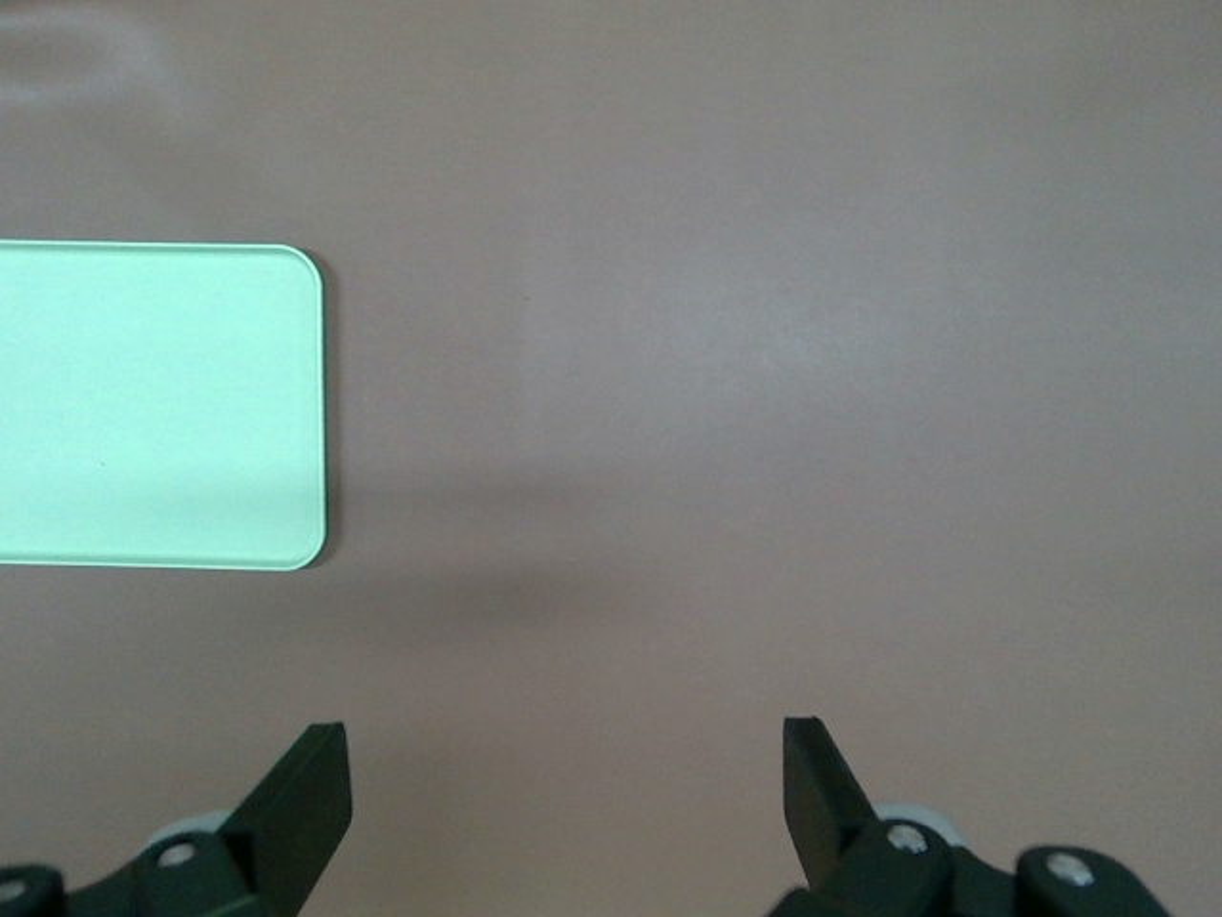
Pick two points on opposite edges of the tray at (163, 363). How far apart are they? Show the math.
True size ≈ 26.5 cm
Edge pixels: (163, 245), (163, 566)
Apparent size = 566 - 245 = 321 px
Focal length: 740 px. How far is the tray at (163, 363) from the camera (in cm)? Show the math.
Depth = focal length · true size / apparent size = 740 · 26.5 / 321 = 61.1 cm
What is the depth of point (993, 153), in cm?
57.2
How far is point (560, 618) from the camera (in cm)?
61.6
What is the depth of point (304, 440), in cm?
60.5
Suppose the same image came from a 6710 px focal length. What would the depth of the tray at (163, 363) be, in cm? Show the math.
Depth = focal length · true size / apparent size = 6710 · 26.5 / 321 = 553.9 cm
